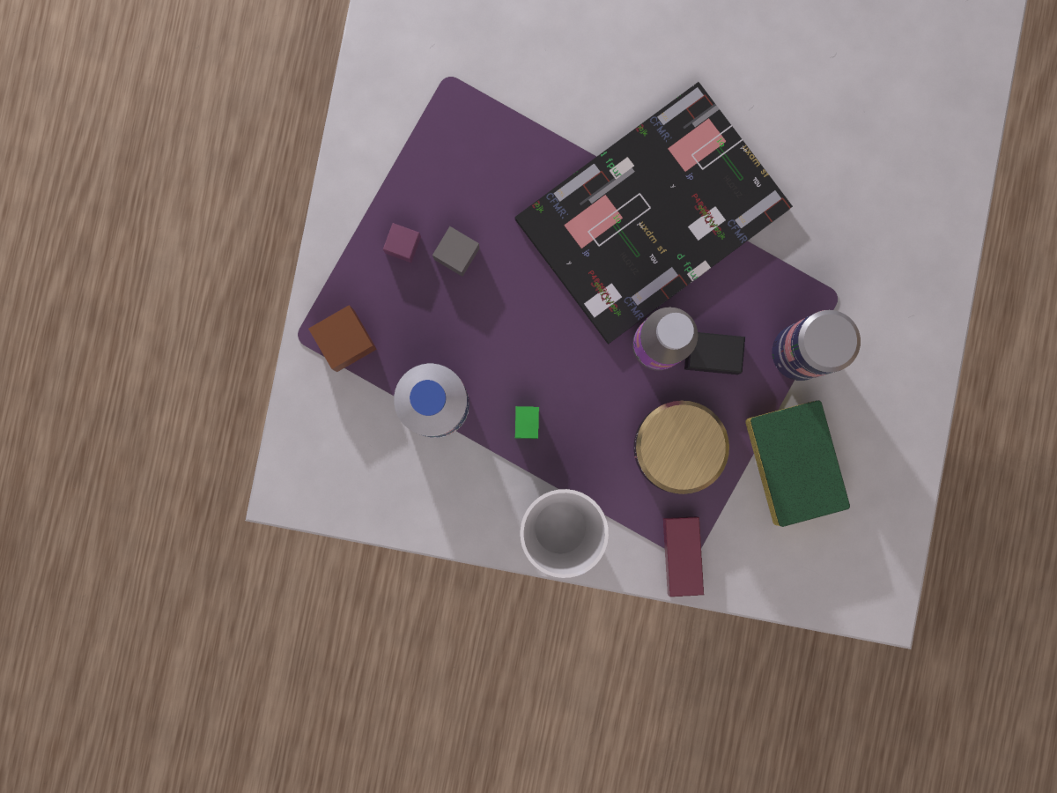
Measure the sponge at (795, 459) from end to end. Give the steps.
Physical span ≈ 10.3 cm
Endpoints: (782, 409), (812, 518)
Span in the image = √((812 - 782)² + (518 - 409)²) = 113 px
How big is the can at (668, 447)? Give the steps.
Physical span ≈ 8.6 cm
Endpoints: (633, 447), (728, 447)
Span in the image = 728 - 633 = 95 px
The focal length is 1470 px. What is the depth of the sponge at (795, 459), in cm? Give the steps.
Depth = focal length · physical span / span in the image = 1470 · 10.3 / 113 = 134.0 cm
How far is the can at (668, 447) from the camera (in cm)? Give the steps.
Depth = focal length · physical span / span in the image = 1470 · 8.6 / 95 = 133.1 cm
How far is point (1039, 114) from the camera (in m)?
2.058
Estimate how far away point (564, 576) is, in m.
1.257
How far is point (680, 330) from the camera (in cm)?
122.6
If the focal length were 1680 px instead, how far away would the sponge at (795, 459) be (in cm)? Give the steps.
Depth = focal length · physical span / span in the image = 1680 · 10.3 / 113 = 153.1 cm
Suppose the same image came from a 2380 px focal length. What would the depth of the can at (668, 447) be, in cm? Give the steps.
Depth = focal length · physical span / span in the image = 2380 · 8.6 / 95 = 215.5 cm
